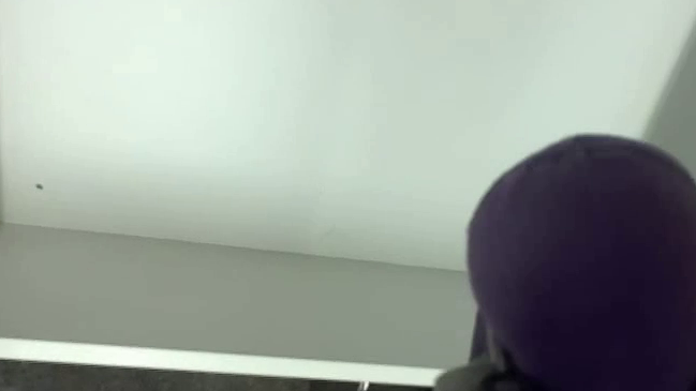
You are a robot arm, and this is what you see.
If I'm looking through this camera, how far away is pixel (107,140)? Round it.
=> 0.44 m
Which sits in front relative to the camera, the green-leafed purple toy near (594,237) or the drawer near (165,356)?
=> The green-leafed purple toy
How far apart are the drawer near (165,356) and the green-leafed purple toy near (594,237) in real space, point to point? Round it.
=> 0.31 m
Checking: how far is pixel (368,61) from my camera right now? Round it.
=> 0.43 m
